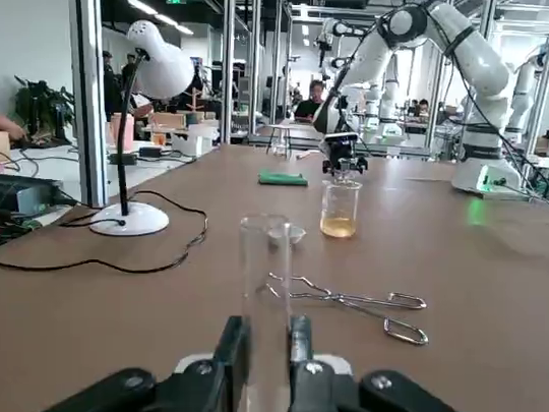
Input: At what distance from the camera does the point at (202, 374) appear (cm)?
Output: 10.6
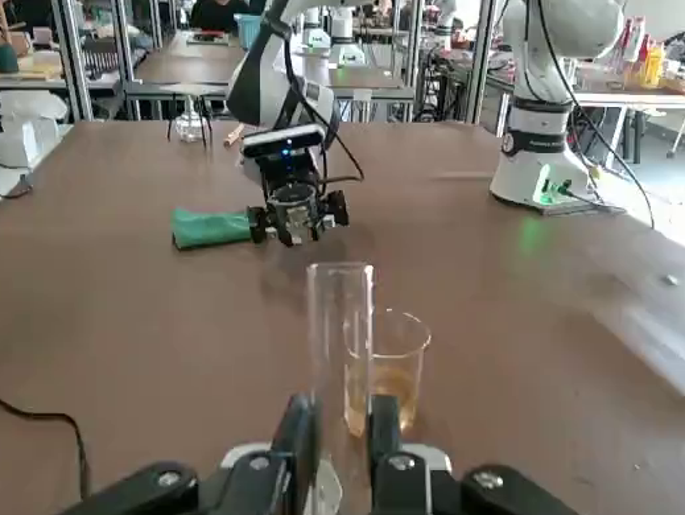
Input: At what distance from the camera does the point at (28, 205) appear (cm)?
Output: 92.8
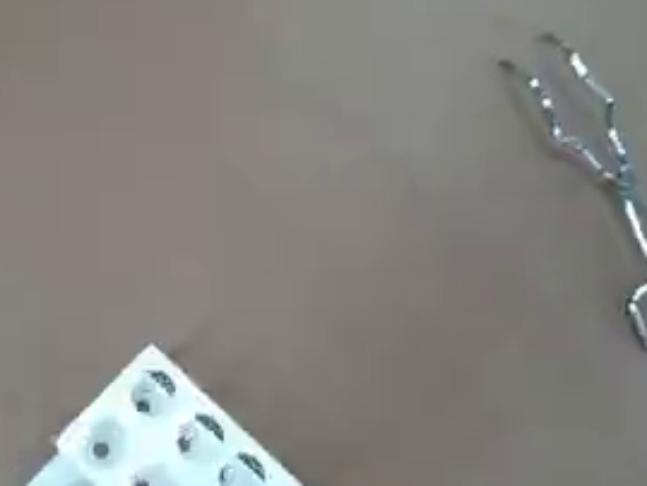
Input: At what distance from the camera does the point at (436, 54) appear (cm)?
Output: 65.8
